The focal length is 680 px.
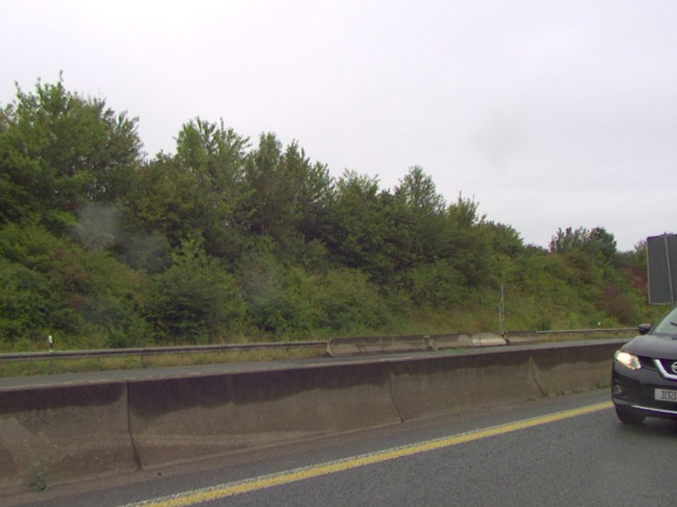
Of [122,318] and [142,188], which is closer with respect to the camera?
[122,318]

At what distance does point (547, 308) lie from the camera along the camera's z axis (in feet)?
211

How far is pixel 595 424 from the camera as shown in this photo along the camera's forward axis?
29.6 feet

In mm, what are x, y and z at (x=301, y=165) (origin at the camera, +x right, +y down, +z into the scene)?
(-2829, -6232, 50497)

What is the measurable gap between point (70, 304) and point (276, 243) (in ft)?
60.3

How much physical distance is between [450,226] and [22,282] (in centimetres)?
3512

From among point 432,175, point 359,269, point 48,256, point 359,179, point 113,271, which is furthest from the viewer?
point 432,175

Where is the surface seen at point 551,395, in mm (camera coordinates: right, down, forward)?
(3489, 2284, 11805)

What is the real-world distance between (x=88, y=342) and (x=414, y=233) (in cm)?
3286

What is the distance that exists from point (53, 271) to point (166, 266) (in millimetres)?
9157

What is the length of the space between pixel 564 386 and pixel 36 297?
71.6ft

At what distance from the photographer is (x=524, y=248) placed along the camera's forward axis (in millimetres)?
75047

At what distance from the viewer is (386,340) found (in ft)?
121

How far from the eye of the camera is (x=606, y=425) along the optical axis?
893cm

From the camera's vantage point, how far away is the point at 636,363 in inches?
351

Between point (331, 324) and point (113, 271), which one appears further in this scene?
point (331, 324)

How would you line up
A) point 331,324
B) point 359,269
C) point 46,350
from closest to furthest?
point 46,350
point 331,324
point 359,269

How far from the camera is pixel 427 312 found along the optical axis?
5114 centimetres

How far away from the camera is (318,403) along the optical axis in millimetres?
7988

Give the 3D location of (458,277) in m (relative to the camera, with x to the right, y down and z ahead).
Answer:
(9.69, 1.99, 58.38)

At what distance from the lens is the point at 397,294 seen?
48890 mm

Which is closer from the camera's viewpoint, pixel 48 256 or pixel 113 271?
pixel 48 256

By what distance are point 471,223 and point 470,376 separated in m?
53.2
